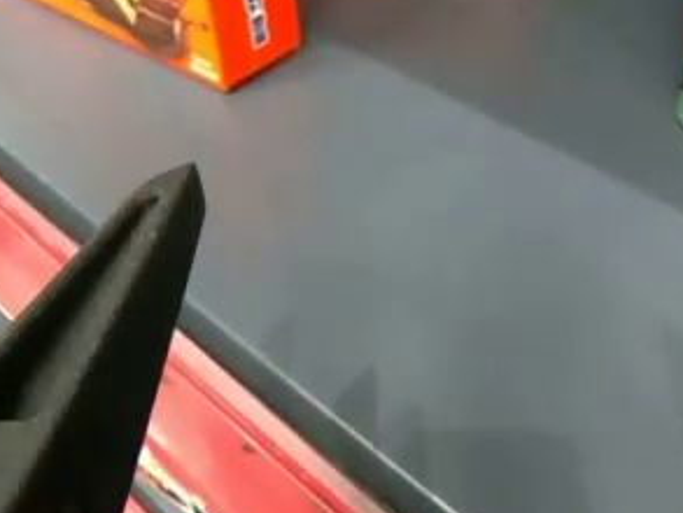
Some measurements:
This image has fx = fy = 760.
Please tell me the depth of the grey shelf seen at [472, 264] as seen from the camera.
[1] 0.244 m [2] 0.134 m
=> [1] 0.244 m
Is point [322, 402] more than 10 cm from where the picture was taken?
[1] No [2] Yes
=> [2] Yes
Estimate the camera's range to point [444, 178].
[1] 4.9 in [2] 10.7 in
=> [2] 10.7 in
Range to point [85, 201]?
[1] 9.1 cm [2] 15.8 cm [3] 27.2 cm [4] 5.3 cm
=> [3] 27.2 cm
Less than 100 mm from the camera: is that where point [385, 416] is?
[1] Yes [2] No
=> [2] No
